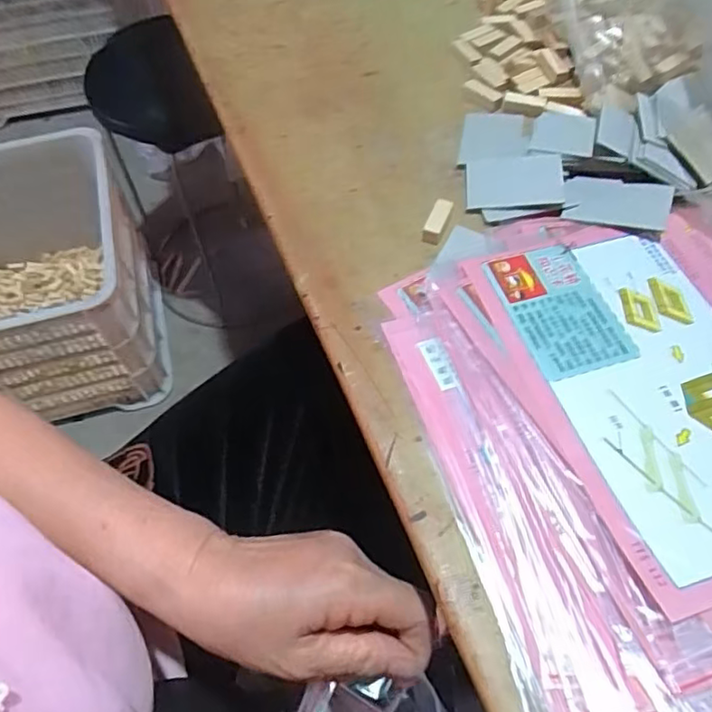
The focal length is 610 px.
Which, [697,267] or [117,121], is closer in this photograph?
[697,267]

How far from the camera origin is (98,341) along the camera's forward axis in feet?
3.209

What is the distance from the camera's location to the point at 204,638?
0.941 ft

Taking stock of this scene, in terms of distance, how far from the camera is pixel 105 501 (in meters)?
0.305

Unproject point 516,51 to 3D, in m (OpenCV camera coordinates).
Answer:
(0.124, -0.236, 0.469)

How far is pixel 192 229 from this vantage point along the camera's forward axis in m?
1.403

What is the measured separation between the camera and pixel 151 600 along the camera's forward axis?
0.292 meters

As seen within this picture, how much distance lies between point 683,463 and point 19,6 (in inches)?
69.34

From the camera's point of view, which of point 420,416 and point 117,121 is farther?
point 117,121

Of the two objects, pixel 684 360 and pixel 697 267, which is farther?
pixel 697 267

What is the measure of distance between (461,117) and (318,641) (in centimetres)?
36.3

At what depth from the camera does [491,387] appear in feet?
1.049

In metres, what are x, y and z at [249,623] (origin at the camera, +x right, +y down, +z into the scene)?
(-0.049, 0.125, 0.282)

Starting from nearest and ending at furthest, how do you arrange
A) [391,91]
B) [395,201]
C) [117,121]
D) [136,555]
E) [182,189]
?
[136,555], [395,201], [391,91], [117,121], [182,189]

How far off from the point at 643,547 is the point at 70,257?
1309 millimetres

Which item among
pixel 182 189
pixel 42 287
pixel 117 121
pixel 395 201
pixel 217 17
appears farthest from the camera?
pixel 182 189

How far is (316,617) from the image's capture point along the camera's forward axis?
28.3 centimetres

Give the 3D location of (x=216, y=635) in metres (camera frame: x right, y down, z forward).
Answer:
(-0.066, 0.132, 0.285)

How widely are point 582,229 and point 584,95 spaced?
0.413ft

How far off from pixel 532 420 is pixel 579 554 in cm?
6.8

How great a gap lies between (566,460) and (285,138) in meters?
0.297

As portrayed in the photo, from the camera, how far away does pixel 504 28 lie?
1.616 ft

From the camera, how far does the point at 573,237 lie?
373 mm
